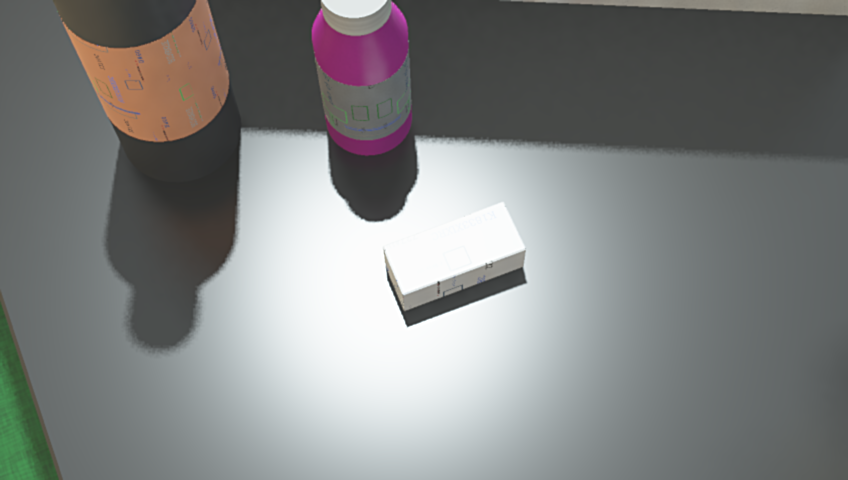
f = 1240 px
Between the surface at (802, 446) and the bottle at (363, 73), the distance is 25.3 centimeters.
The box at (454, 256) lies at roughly 56.3 centimeters from the camera.
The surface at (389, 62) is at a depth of 54.5 centimeters.
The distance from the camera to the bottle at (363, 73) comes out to 54.4 centimeters.
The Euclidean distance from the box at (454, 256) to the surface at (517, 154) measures 7.4 centimeters.
